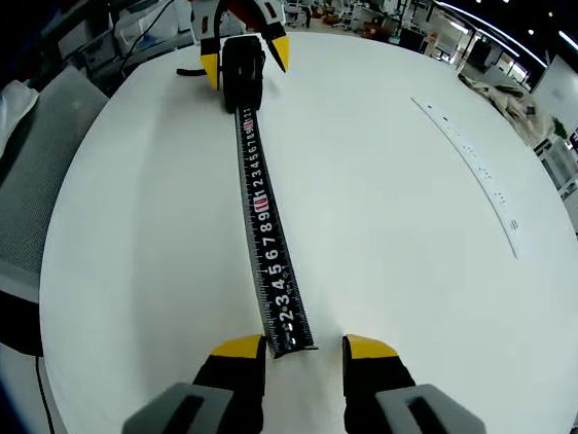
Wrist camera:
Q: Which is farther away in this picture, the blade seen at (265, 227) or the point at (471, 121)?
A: point at (471, 121)
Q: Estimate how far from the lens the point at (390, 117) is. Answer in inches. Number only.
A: 9.8
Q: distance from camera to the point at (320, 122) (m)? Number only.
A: 0.228
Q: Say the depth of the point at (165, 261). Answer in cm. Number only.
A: 14.5
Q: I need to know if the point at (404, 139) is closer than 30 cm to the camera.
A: yes
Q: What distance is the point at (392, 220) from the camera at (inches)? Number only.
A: 6.7
